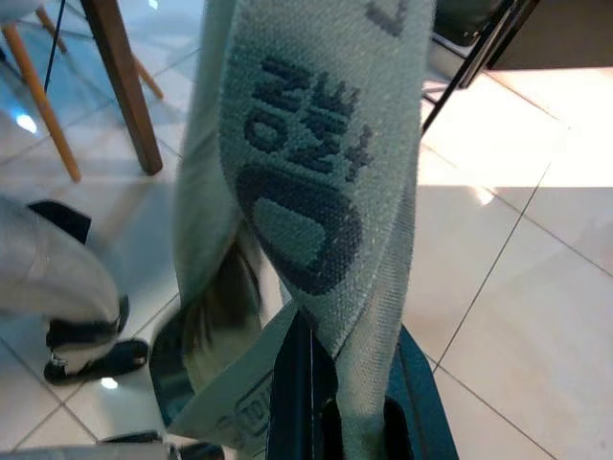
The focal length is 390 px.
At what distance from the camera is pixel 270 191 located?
0.063 metres

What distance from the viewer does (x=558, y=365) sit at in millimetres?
870

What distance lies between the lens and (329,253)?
0.061 meters

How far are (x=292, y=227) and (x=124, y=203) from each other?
0.941 m

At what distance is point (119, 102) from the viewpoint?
78.6 cm

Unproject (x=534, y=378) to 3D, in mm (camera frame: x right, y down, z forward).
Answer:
(513, 352, 853)

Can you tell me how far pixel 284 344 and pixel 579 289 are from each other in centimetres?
114.4

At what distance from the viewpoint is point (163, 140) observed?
1.002 m

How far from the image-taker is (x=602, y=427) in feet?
2.681

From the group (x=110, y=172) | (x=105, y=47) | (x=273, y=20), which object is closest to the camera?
(x=273, y=20)

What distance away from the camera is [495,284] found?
3.137 feet

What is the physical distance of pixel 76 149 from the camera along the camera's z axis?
95.1cm

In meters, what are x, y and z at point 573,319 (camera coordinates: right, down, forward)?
(0.649, 0.240, 0.927)

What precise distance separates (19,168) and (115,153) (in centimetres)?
21.1

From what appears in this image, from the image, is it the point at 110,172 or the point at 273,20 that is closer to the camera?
the point at 273,20

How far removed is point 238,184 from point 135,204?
0.924m

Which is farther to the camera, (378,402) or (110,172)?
(110,172)
